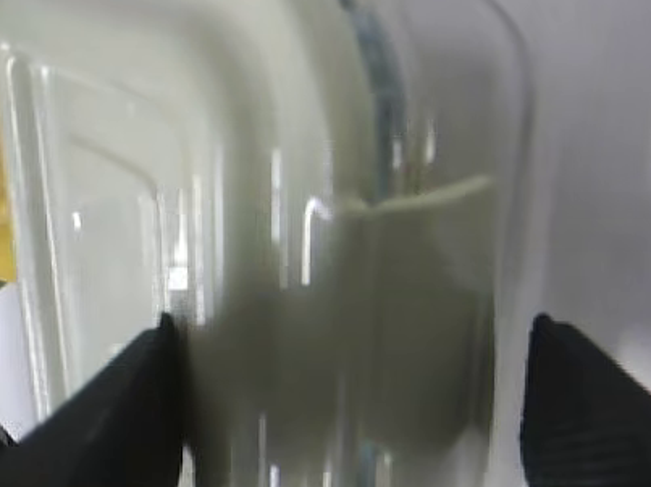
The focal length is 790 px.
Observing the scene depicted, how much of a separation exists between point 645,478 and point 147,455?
5.8cm

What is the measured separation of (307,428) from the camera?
97 mm

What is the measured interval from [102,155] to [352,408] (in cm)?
5.4

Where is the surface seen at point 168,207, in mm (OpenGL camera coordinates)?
(-21, 5, -105)

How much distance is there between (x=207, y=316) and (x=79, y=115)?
0.133ft

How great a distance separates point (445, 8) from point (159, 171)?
6.1 cm

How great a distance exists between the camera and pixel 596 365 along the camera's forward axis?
0.100m

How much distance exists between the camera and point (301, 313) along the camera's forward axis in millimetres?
92

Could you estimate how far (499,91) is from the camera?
0.133 meters

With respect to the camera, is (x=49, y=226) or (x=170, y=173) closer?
(x=170, y=173)

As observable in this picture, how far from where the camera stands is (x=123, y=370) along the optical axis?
0.102m

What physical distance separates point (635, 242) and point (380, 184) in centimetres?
5.6

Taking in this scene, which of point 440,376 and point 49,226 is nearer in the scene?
point 440,376

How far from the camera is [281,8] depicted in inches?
3.34

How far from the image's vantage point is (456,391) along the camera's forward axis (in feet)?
0.330

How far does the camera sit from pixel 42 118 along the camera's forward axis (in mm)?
130

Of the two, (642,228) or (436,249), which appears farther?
(642,228)

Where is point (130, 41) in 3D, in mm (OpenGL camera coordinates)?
(-25, 26, -100)

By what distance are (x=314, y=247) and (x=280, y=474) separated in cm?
3.2

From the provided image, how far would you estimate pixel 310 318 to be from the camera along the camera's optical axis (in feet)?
0.301

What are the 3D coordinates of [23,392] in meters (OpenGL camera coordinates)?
(-0.141, -0.070, -0.384)
